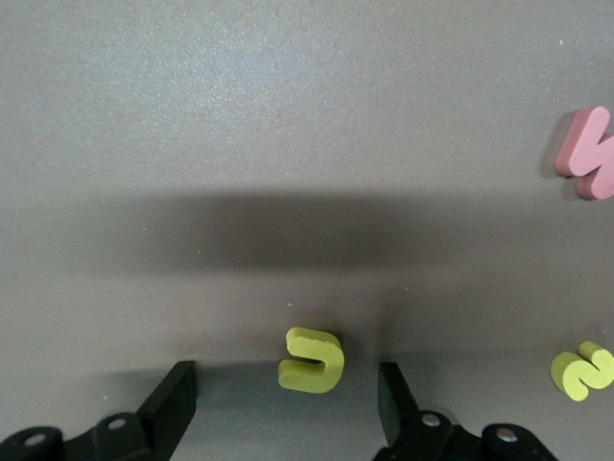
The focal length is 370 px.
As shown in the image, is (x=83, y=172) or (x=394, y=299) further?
(x=394, y=299)

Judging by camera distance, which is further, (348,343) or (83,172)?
(348,343)

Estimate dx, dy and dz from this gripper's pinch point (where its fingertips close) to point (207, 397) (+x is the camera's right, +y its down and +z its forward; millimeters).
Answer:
(-32, 5, -12)

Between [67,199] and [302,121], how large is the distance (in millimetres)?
87

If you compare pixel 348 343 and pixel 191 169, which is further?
pixel 348 343

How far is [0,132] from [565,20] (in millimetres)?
199

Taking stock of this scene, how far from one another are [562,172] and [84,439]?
7.31 inches

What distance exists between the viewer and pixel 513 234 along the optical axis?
0.148 metres

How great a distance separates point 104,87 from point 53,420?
0.131m

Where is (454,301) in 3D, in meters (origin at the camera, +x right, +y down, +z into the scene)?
(0.059, 0.027, 0.152)

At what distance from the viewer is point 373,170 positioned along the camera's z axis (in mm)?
137

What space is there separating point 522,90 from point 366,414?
0.144 m

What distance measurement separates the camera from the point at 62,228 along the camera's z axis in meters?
0.132

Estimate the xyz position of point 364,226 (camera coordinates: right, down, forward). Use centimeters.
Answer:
(2.1, -0.3, 14.2)

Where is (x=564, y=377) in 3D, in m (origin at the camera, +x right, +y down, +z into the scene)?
(0.108, 0.061, 0.157)

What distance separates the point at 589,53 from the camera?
5.31 inches

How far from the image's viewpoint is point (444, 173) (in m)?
0.140

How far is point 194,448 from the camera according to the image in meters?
0.157

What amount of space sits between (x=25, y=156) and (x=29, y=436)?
88 mm

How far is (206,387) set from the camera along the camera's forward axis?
5.95 inches

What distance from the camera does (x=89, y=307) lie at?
13.9 centimetres

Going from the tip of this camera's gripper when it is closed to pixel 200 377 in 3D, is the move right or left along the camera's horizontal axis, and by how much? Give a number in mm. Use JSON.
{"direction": "left", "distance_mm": 34}

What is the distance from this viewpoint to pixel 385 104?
0.132 metres

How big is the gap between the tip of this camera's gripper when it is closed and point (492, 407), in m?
0.094

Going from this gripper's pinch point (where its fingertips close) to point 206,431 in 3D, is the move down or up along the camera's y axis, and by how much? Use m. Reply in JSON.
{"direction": "down", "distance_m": 0.021}
